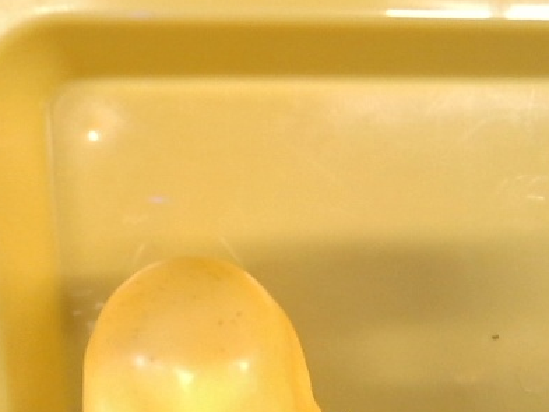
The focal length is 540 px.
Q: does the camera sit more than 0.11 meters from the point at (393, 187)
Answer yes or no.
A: Yes
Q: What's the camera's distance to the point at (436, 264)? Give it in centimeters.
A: 19.7 centimeters
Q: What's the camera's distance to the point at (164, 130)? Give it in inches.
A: 6.9 inches
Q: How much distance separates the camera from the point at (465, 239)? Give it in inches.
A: 7.8 inches
